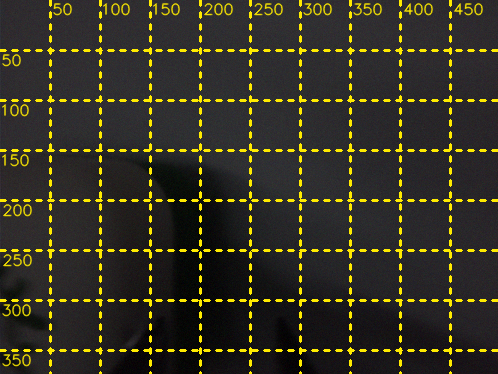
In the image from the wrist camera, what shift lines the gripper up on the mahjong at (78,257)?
Left by 4.0 cm, up by 1.3 cm.
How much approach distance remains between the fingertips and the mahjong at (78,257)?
1.1 cm.
